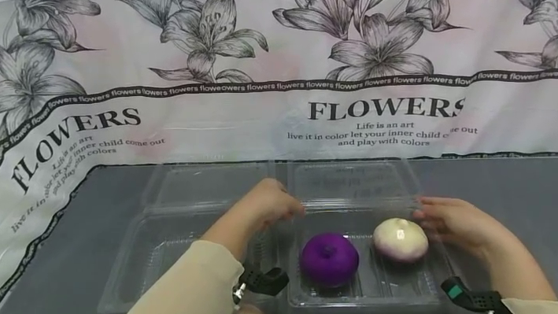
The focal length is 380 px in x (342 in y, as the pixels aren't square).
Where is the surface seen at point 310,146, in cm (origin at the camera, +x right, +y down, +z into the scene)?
(6.4, -2.6, 77.5)

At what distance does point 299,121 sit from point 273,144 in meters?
0.08

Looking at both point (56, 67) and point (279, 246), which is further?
point (56, 67)

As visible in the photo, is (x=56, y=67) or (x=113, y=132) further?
(x=113, y=132)

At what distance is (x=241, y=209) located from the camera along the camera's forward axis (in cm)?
48.5

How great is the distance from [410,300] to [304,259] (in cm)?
15.8

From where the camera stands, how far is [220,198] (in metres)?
0.78

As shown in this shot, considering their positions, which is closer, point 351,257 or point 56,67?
point 351,257

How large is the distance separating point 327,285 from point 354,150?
32.2 cm

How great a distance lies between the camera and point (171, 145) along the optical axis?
781 millimetres

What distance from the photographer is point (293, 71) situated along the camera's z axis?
0.67 m

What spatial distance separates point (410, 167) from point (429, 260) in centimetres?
18.8

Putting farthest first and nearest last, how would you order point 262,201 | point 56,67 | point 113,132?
point 113,132
point 56,67
point 262,201

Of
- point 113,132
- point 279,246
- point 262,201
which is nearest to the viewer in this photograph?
point 262,201

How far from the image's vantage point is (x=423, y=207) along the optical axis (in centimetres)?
60.4

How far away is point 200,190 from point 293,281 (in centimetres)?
31.6

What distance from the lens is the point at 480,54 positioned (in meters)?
0.63

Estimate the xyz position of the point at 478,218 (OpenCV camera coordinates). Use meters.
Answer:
(0.261, 0.087, 0.506)

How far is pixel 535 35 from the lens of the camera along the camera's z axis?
61.4 centimetres

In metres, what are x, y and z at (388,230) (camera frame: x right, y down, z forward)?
(0.161, 0.118, 0.577)

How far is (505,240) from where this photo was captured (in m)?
0.48

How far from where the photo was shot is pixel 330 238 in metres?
0.57

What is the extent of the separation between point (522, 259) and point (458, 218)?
85 mm
